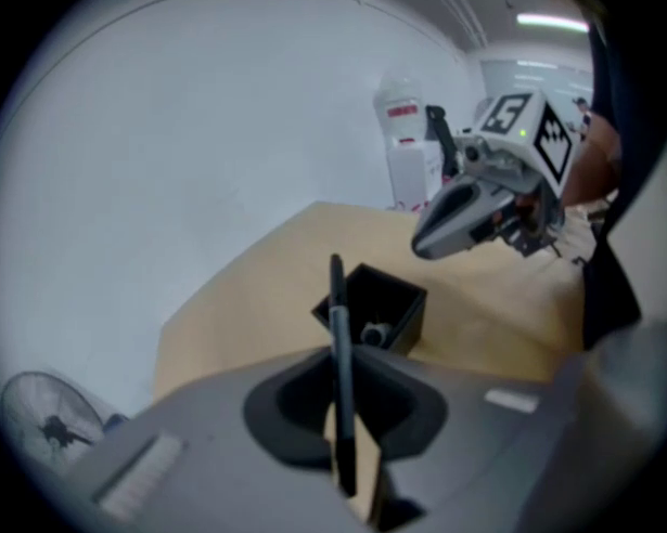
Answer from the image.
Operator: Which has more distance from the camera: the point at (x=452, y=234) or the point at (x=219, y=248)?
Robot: The point at (x=219, y=248)
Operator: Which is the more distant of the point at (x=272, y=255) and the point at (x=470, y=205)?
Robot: The point at (x=272, y=255)
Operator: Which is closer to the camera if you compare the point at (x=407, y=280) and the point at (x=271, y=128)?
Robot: The point at (x=407, y=280)
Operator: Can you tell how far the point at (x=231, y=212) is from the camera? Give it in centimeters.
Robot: Approximately 60.8 cm
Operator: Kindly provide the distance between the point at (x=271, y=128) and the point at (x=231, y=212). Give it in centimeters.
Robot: Approximately 40.7 cm
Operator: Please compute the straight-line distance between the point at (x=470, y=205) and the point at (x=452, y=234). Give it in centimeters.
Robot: Approximately 3.6 cm
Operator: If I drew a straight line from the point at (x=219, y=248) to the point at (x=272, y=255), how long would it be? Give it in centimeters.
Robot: Approximately 28.6 cm
